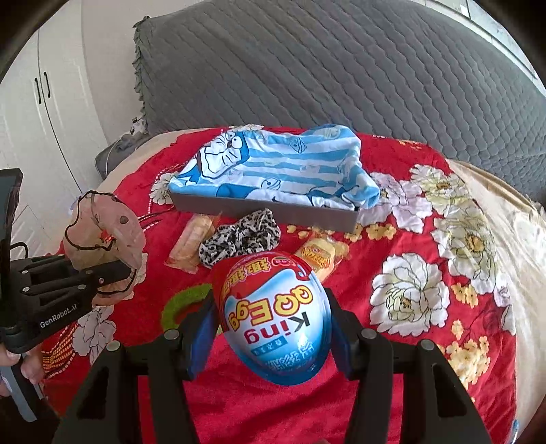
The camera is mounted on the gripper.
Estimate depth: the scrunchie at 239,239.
0.250 meters.
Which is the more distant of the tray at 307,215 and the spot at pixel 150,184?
The spot at pixel 150,184.
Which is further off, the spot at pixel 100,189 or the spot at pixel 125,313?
The spot at pixel 100,189.
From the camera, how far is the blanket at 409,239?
0.232 meters.
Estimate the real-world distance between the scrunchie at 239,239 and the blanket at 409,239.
0.220 meters.
